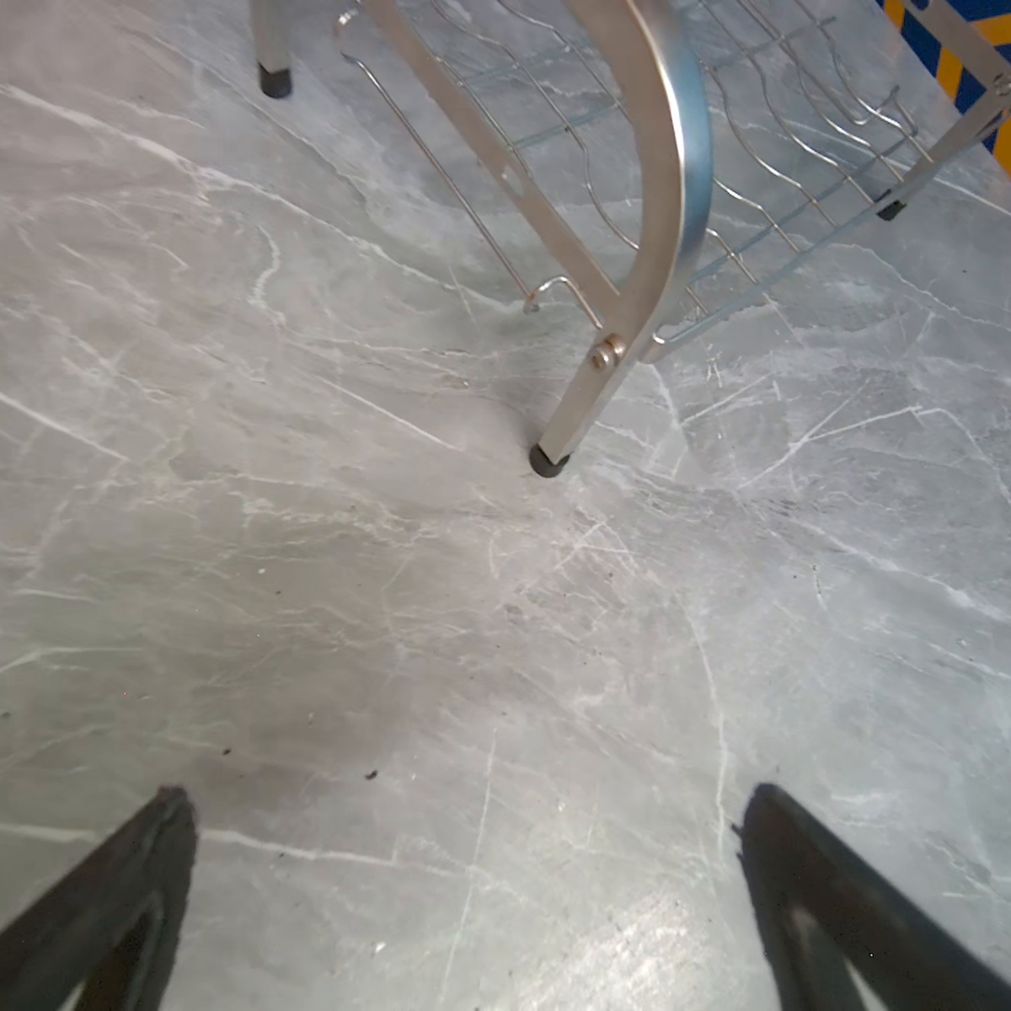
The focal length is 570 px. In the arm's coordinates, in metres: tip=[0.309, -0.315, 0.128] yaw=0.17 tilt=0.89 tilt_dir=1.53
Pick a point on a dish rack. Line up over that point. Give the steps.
Dish rack: pixel (776, 145)
Where the gripper would land: (394, 782)
Gap right in the image ≈ 0.231 m
Gap up in the image ≈ 0.351 m
Image right, in the arm's axes = (cos(yaw), sin(yaw)) = (cos(0.17), sin(0.17)) = (0.986, 0.169)
Image up, in the arm's axes = (-sin(yaw), cos(yaw)) = (-0.169, 0.986)
Move = gap right * image right + gap up * image up = 0.231 * (0.986, 0.169) + 0.351 * (-0.169, 0.986) = (0.168, 0.385) m
Target = tip + move = (0.309, -0.315) + (0.168, 0.385) = (0.477, 0.070) m
Length of the move = sqrt(0.168^2 + 0.385^2) = 0.420 m
Lined up before moving (within 0.02 m)? 0.420 >= 0.02, so no
